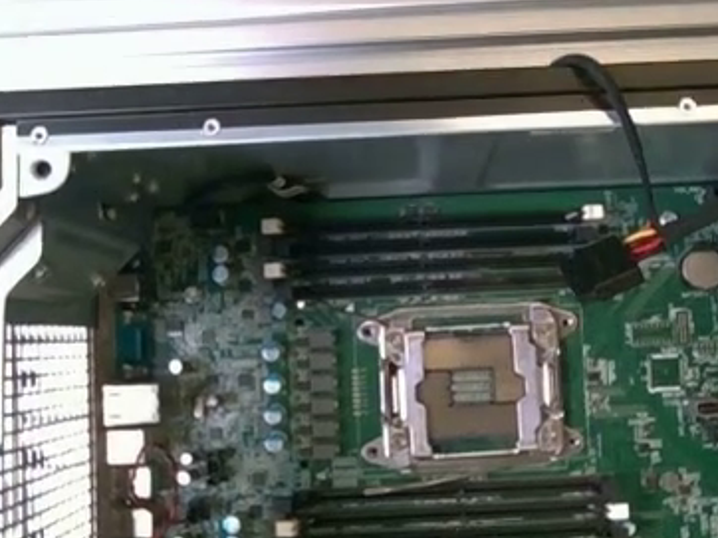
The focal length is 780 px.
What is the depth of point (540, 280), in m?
0.372
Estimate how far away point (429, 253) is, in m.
0.373
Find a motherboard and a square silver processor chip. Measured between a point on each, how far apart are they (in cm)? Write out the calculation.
Motherboard: pixel (387, 372), depth ≈ 36.5 cm
Square silver processor chip: pixel (471, 372), depth ≈ 36.7 cm
Gap in the image plane ≈ 3.9 cm
Depth gap = 36.7 - 36.5 = 0.2 cm
Total distance = √(gap in the image plane² + depth gap²) = √(3.9² + 0.2²) = 3.9 cm
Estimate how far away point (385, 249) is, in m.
0.373
